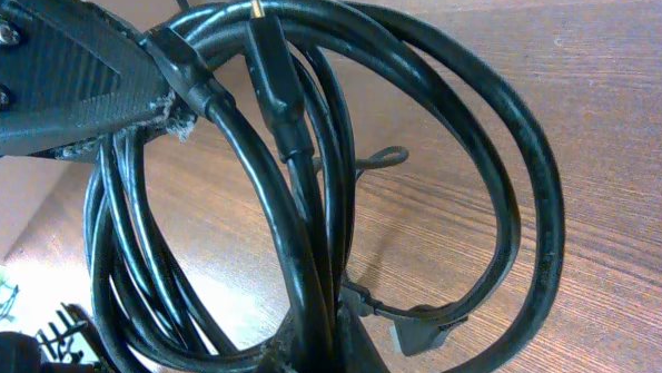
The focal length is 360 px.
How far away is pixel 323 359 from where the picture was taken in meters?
0.073

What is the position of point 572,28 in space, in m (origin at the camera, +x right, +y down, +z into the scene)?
(0.252, -0.165, 0.376)

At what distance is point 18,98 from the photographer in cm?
11.6

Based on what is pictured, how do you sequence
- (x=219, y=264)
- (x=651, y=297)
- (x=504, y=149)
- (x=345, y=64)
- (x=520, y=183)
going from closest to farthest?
(x=651, y=297)
(x=520, y=183)
(x=504, y=149)
(x=219, y=264)
(x=345, y=64)

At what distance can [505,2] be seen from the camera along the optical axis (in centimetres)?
43.3

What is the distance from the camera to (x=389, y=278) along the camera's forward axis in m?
0.349

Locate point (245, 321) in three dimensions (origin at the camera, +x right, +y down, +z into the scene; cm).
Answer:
(-9.7, 15.2, 40.7)

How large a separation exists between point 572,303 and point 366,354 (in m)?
0.280

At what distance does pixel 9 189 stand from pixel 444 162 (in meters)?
0.889

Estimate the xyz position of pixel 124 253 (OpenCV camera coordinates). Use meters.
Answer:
(-0.073, 0.023, 0.125)

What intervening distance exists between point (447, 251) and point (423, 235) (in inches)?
1.11

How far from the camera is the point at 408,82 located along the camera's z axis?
0.288ft

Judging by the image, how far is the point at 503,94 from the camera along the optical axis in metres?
0.087

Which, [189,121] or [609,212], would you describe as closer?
[189,121]

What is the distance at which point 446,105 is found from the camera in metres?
0.088

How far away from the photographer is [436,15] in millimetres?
478

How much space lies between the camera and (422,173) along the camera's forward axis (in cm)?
38.4

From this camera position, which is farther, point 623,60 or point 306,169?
point 623,60

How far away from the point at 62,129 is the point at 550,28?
449 mm

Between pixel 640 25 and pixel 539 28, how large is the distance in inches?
3.38

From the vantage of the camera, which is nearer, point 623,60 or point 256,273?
point 623,60

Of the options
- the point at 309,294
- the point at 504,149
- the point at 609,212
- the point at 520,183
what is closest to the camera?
the point at 309,294

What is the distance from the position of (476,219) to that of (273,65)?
0.990 feet
